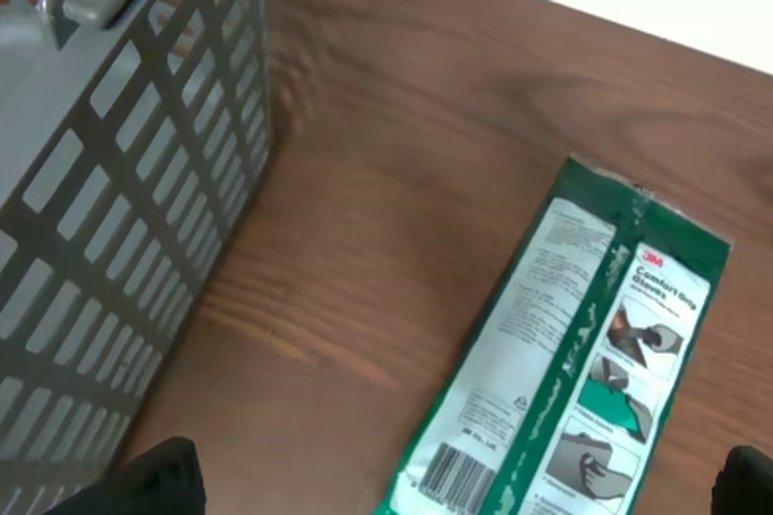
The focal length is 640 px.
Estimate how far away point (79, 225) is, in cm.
21.8
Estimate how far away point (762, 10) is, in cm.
48.5
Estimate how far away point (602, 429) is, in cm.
39.8
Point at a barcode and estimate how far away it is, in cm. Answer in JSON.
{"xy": [456, 480], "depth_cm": 36.7}
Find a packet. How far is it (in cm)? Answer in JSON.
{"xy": [501, 514], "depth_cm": 36.3}
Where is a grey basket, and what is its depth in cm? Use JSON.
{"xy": [36, 257], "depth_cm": 20.0}
